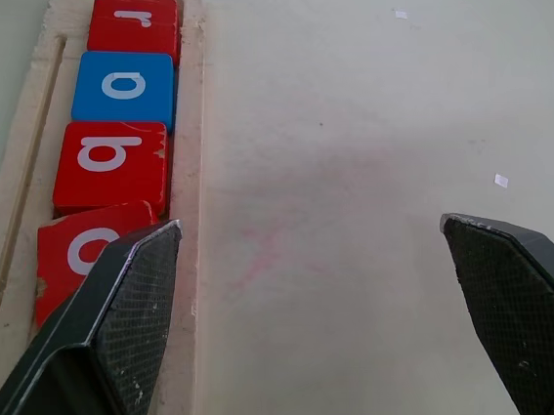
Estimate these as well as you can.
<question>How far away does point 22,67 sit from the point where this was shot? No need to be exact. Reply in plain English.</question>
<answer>Looks like 14 centimetres.</answer>
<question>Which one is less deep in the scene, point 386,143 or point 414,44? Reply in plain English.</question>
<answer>It looks like point 386,143 is nearer.</answer>
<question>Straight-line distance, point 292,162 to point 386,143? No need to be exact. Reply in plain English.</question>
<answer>Approximately 4 centimetres.</answer>
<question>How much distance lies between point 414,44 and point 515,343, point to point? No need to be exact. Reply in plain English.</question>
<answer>approx 14 centimetres</answer>
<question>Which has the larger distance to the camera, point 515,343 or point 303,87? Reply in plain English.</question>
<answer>Point 303,87 is farther.</answer>
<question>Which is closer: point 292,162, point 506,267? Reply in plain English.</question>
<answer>Going with point 506,267.</answer>
